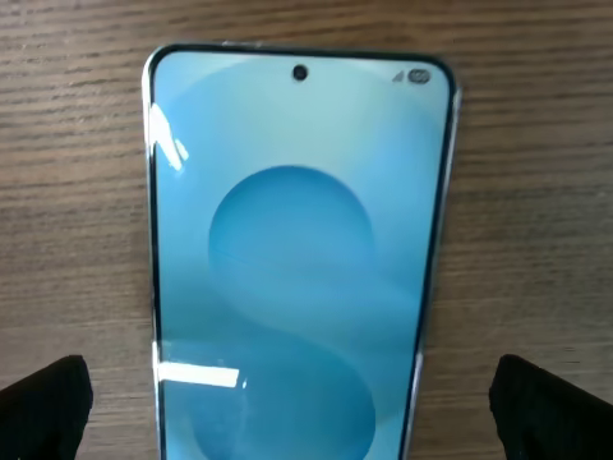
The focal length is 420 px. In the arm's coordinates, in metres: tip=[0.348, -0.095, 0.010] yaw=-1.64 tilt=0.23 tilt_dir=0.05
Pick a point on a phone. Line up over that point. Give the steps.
Phone: pixel (300, 243)
Going straight down, the gripper lands at: (292, 346)
Error right in the picture ≈ 0.002 m
Error up in the picture ≈ 0.029 m
Picture right, in the arm's axes = (cos(yaw), sin(yaw)) = (cos(-1.64), sin(-1.64)) = (-0.069, -0.998)
Picture up, in the arm's axes = (-sin(yaw), cos(yaw)) = (0.998, -0.069)
Move = error right × picture right + error up × picture up = 0.002 × (-0.069, -0.998) + 0.029 × (0.998, -0.069) = (0.029, -0.004) m
New position = tip + move = (0.348, -0.095) + (0.029, -0.004) = (0.377, -0.099) m
Length of the move = √(0.029² + (-0.004)²) = 0.029 m
Lined up before the move (within 0.02 m)? 0.029 ≥ 0.02, so no
